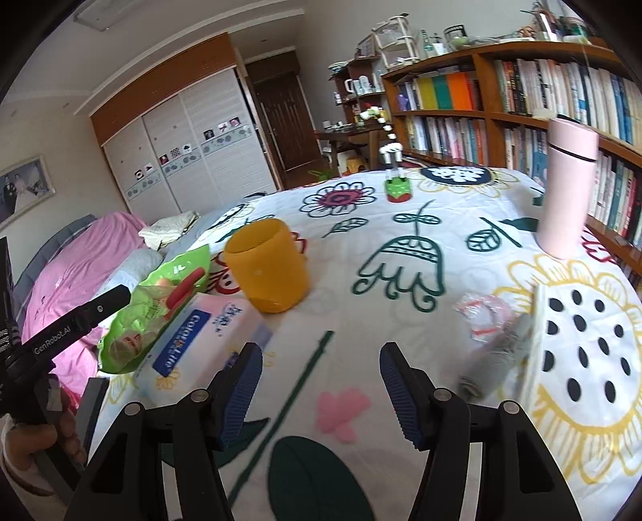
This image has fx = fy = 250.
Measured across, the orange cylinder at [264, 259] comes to 7 cm.
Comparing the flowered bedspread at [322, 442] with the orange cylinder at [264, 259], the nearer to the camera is the flowered bedspread.
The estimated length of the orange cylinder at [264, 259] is 10 cm.
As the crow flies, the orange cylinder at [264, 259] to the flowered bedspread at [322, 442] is 15 cm.
